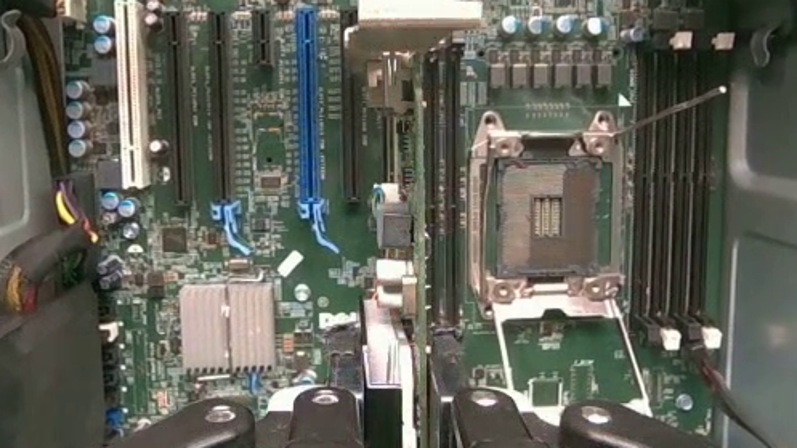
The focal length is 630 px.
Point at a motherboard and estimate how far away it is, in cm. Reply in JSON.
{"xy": [287, 179], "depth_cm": 30.5}
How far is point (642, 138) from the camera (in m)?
0.308
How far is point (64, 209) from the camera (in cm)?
27.0
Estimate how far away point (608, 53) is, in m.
0.306
